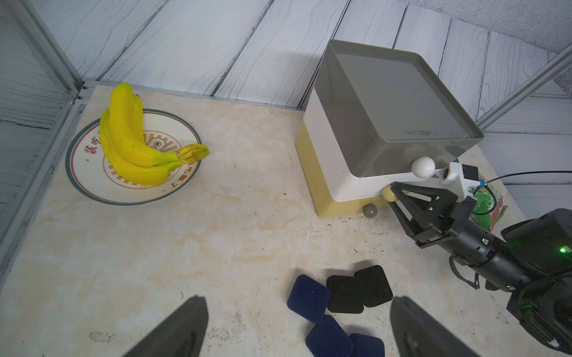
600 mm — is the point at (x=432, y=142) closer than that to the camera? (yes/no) yes
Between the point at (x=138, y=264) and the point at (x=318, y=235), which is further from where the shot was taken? the point at (x=318, y=235)
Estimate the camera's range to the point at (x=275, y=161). 443 mm
